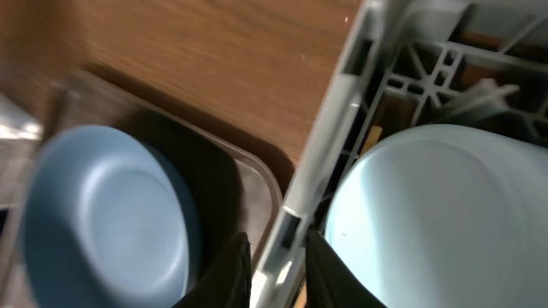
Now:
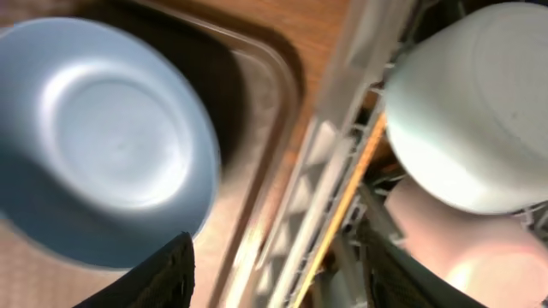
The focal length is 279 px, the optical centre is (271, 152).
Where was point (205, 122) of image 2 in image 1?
[181, 224]
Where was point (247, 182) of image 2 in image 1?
hidden
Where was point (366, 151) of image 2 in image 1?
hidden
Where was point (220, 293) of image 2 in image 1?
out of view
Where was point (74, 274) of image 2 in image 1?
out of view
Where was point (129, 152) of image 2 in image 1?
[137, 235]
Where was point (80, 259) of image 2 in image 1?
out of view
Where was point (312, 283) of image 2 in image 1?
out of view
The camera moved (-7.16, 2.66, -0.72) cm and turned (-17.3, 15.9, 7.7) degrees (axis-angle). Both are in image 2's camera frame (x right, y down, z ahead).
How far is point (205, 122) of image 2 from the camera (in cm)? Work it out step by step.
Same point in image 1: (181, 224)
Lens distortion: small
Without the rotation = (181, 224) rotated by (17.3, -15.9, -7.7) degrees = (97, 160)
Shift in x = 97 - 205 = -108 px
Pixels from centre = 97 - 271 = -174 px
Depth = (focal length · move right - pixels from centre · move ahead) / shift = (279 · (-7.16) - (-174) · (-0.72)) / (-108) = (-1997.64 - 125.28) / (-108) = -2122.92 / (-108) = 19.7 cm
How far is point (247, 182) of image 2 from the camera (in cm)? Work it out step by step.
Same point in image 1: hidden, so can't triangulate
Estimated depth ≈ 26.4 cm
